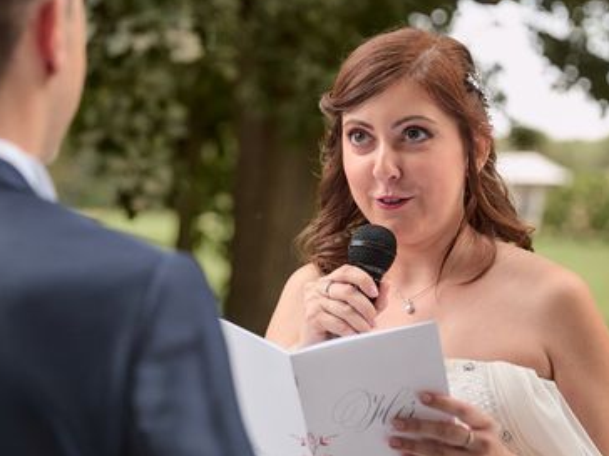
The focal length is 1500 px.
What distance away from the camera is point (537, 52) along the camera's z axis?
9923mm

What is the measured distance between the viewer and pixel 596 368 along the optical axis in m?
2.59

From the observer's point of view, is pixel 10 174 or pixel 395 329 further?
pixel 395 329

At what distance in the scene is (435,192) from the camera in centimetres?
266

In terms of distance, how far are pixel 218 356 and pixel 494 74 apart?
8.37m

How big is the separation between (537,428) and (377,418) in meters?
0.41

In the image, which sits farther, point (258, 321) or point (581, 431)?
point (258, 321)

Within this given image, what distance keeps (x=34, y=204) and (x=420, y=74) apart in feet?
4.67

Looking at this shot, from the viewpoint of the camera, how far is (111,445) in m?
1.27

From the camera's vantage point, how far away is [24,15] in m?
1.37

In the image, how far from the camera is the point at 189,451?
129 centimetres

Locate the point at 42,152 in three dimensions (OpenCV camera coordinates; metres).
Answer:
(-0.25, -0.07, 1.44)

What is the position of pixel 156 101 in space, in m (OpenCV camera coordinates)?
(-0.61, -0.53, 6.19)

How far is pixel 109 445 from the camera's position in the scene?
127 cm

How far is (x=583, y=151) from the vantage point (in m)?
71.0

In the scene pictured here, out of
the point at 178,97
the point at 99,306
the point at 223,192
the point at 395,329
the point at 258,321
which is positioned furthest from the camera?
the point at 223,192

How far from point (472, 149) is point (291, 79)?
5202 millimetres

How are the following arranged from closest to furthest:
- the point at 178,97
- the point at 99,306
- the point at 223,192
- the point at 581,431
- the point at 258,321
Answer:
1. the point at 99,306
2. the point at 581,431
3. the point at 178,97
4. the point at 258,321
5. the point at 223,192

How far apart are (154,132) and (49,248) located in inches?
199

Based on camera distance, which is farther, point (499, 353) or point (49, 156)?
point (499, 353)

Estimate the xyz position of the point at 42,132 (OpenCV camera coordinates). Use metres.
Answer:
(-0.25, -0.09, 1.42)

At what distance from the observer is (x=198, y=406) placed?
1297 mm

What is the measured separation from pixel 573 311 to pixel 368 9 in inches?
224
